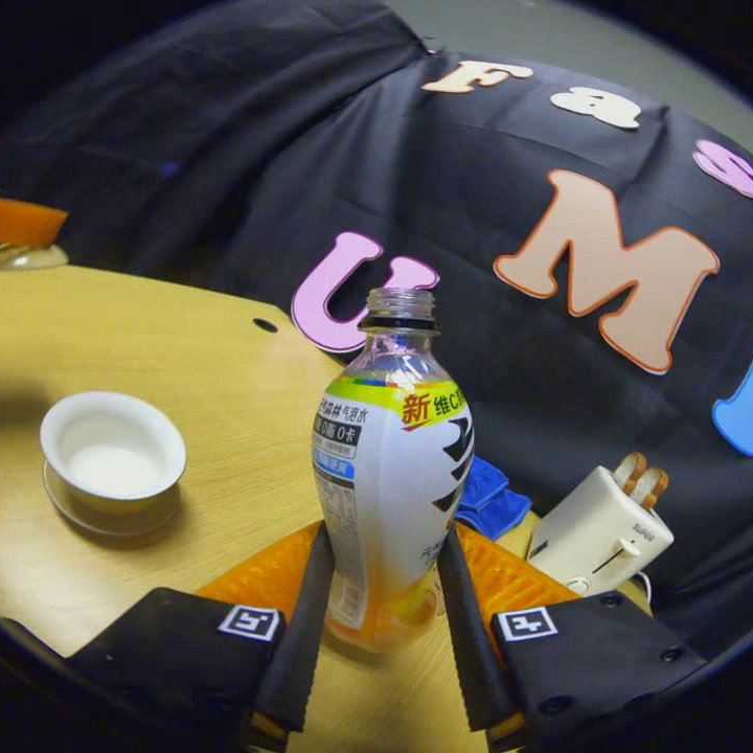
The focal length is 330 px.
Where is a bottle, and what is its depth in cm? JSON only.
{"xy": [393, 427], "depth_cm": 8.9}
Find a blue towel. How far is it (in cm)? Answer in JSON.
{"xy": [491, 510], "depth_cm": 38.9}
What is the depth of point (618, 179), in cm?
42.6
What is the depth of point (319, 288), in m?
0.717
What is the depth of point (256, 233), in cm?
75.6
